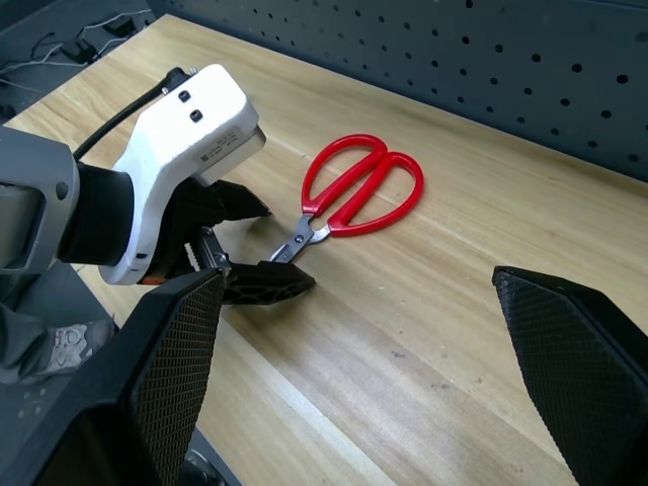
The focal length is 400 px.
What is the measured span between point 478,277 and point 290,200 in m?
0.150

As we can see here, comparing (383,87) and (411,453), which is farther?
(383,87)

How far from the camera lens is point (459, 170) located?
0.969 feet

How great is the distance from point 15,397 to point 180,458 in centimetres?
127.1

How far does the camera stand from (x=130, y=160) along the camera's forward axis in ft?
0.637

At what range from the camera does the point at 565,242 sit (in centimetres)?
24.6

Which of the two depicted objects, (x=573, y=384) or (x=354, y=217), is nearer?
(x=573, y=384)

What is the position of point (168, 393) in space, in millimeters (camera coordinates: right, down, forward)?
(-26, 26, 69)

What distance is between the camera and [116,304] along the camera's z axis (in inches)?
11.75

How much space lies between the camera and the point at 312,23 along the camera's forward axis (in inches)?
14.66

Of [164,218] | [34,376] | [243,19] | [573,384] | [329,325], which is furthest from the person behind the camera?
[34,376]

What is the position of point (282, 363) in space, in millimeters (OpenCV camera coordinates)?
(-23, 74, 243)

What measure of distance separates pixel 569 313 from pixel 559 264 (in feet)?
0.631

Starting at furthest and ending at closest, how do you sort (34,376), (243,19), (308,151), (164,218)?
(34,376), (243,19), (308,151), (164,218)

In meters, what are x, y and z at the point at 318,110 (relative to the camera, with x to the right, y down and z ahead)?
(-0.002, -0.121, 0.368)

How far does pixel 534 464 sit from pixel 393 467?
66 millimetres

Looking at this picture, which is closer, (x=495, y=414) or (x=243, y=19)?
(x=495, y=414)

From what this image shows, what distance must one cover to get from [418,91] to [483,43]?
0.261ft

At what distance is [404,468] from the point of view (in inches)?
7.85

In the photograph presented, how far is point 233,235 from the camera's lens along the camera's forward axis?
0.310 m

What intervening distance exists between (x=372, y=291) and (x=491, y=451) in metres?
0.107

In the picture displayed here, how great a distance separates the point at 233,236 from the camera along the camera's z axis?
12.16 inches

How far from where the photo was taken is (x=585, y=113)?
25.4 centimetres
